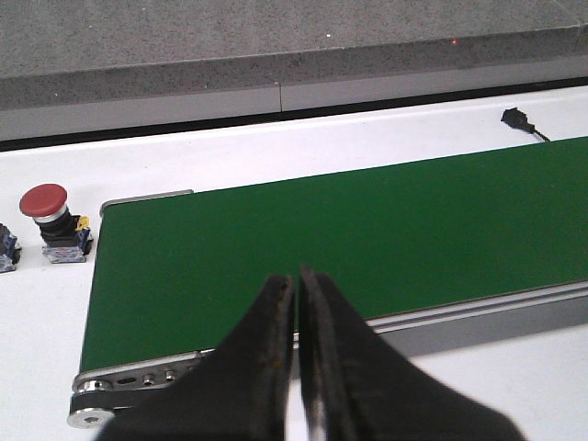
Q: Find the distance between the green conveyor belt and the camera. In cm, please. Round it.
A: From where the picture was taken, the green conveyor belt is about 37 cm away.
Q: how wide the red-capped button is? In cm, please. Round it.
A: A grasp on the red-capped button requires a jaw opening of about 4 cm.
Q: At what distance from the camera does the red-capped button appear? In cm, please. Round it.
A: The z-distance from the camera to the red-capped button is 39 cm.
